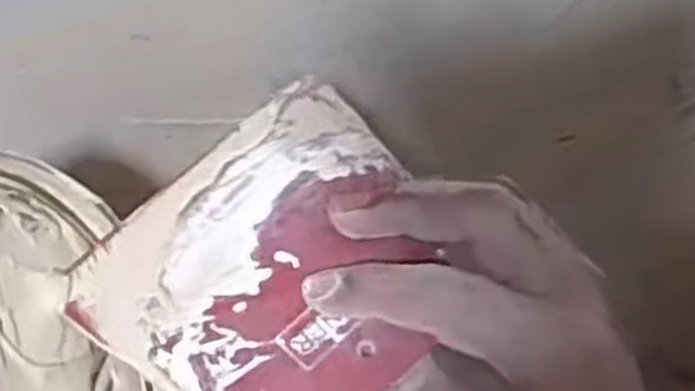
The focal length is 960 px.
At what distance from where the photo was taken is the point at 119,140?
0.50 metres

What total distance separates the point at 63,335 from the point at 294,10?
18.8 centimetres

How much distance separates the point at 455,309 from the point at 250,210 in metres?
0.08

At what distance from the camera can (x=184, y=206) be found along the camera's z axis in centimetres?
33.2

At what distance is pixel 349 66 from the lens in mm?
459

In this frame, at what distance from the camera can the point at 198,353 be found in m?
0.30

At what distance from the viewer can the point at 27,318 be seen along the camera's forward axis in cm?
30.7

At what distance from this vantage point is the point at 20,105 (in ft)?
1.52

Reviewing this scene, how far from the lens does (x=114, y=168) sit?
1.674ft

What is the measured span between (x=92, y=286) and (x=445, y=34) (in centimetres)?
21.6

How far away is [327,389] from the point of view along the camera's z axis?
29.9 cm

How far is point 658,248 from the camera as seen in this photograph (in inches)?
25.28

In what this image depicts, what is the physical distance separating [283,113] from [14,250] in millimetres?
109

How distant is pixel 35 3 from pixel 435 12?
0.18 meters

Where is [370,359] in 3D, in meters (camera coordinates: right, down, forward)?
(0.006, 0.051, 0.307)

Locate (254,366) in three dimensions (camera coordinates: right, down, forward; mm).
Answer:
(-30, 54, 302)

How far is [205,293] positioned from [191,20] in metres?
0.17

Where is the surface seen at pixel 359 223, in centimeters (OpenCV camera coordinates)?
(0.3, 0.9, 31.5)
